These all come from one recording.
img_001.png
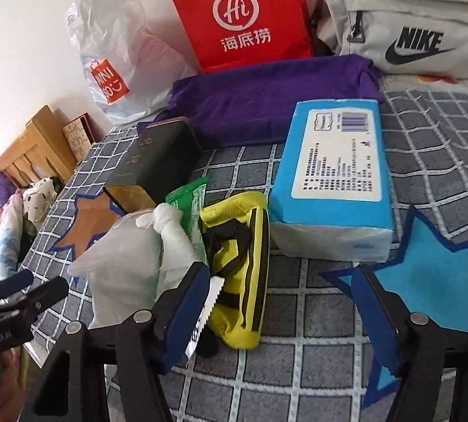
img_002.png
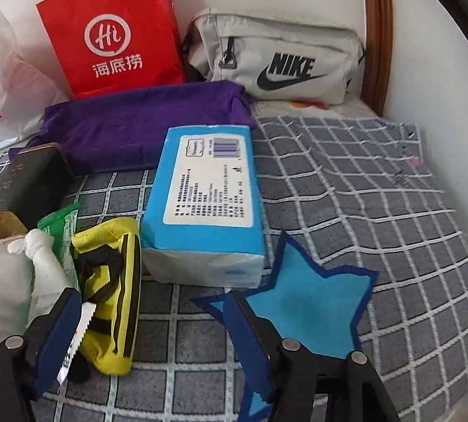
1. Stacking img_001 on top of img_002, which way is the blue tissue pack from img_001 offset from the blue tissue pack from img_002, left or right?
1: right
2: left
1
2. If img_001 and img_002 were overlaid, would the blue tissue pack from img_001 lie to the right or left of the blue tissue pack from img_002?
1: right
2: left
1
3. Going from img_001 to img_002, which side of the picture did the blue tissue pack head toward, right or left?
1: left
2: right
1
